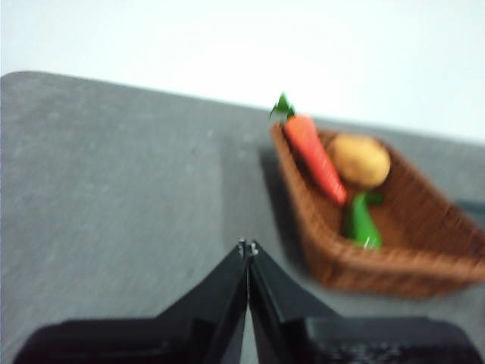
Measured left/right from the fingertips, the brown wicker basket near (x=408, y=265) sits 12.4 cm right.
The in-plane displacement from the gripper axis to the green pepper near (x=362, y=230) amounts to 11.5 cm right and 9.5 cm down.
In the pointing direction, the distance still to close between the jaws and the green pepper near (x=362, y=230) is 19.2 cm.
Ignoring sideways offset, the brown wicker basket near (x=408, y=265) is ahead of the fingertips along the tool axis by 11.5 cm.
